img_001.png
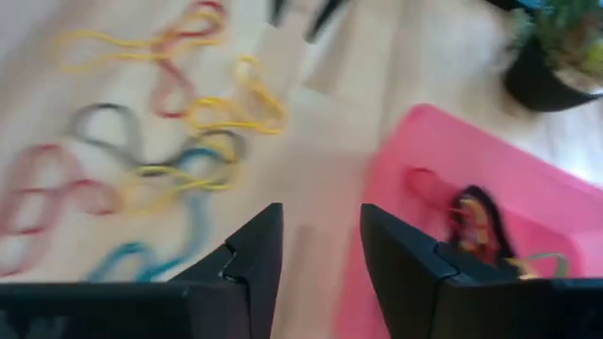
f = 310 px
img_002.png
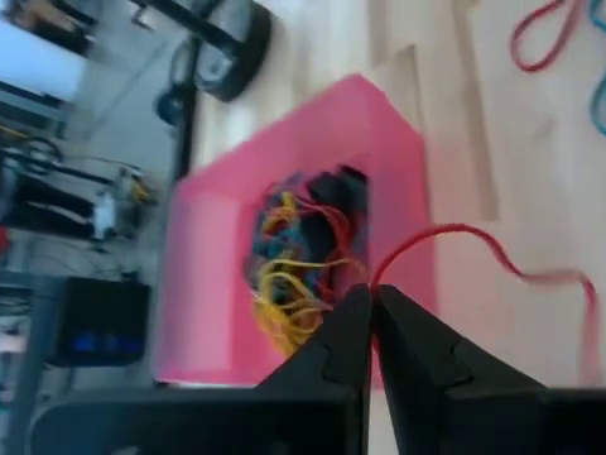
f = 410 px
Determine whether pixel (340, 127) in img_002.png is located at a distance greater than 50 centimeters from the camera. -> nope
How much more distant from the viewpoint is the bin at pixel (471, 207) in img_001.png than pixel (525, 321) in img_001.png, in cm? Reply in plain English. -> The bin at pixel (471, 207) in img_001.png sits 23.8 centimeters further back.
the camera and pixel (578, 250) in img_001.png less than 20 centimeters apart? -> nope
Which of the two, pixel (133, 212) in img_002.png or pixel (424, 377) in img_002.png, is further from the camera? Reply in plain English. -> That's pixel (133, 212) in img_002.png.
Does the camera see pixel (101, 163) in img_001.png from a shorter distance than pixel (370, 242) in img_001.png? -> nope
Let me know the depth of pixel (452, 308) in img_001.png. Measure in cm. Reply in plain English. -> 5.8 centimeters or so.
